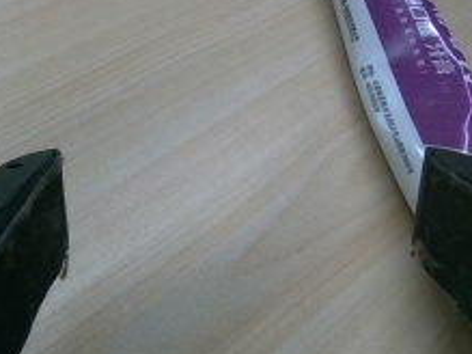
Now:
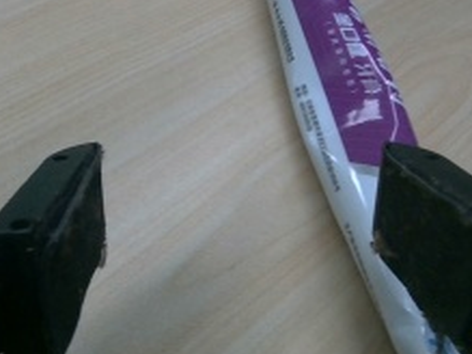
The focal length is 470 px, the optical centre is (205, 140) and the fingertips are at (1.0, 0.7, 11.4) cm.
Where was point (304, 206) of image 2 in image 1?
[372, 188]
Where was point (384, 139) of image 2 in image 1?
[457, 121]
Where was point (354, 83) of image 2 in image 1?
[424, 63]
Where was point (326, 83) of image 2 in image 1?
[394, 63]
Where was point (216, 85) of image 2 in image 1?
[277, 64]
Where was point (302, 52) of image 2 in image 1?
[368, 32]
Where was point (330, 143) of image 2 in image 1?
[401, 124]
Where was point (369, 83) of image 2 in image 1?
[441, 63]
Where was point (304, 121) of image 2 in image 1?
[371, 102]
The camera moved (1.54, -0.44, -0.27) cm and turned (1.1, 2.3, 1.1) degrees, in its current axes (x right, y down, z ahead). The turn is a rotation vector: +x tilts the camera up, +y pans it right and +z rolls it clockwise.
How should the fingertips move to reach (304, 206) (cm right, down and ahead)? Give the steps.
Match in image 1: (372, 188)
Lens distortion: small
Corrected for the turn = (372, 188) rotated by (-1.1, -2.3, -1.1) degrees = (352, 193)
Disparity in x = 352 - 304 = 48 px
Pixels from centre = 352 - 205 = 147 px
Depth = (focal length · move right - pixels from centre · move ahead) / disparity = (470 · 1.54 - 147 · (-0.27)) / 48 = (723.8 - (-39.69)) / 48 = 763.49 / 48 = 15.9 cm
Right of the camera = (x - centre x) · depth / focal length = (304 - 205) · 15.9 / 470 = 3.3 cm
Down from the camera = (y - centre y) · depth / focal length = (206 - 140) · 15.9 / 470 = 2.2 cm
Offset = (right, down, depth) - fingertips = (3.3, 2.2, 15.9) - (1.0, 0.7, 11.4) = (2.3, 1.5, 4.5) cm
If I closed now, would that point be between the fingertips? no
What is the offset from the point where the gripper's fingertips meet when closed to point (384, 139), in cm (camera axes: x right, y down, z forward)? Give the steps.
Match in image 1: (457, 121)
Lens distortion: small
Corrected for the turn = (457, 121) rotated by (-1.1, -2.3, -1.1) degrees = (433, 126)
Disparity in x = 433 - 384 = 49 px
Pixels from centre = 433 - 205 = 228 px
Depth = (focal length · move right - pixels from centre · move ahead) / disparity = (470 · 1.54 - 228 · (-0.27)) / 49 = (723.8 - (-61.56)) / 49 = 785.36 / 49 = 16.0 cm
Right of the camera = (x - centre x) · depth / focal length = (384 - 205) · 16.0 / 470 = 6.1 cm
Down from the camera = (y - centre y) · depth / focal length = (139 - 140) · 16.0 / 470 = 0.0 cm
Offset = (right, down, depth) - fingertips = (6.1, 0.0, 16.0) - (1.0, 0.7, 11.4) = (5.1, -0.7, 4.6) cm
If I closed now, would that point be between the fingertips? no
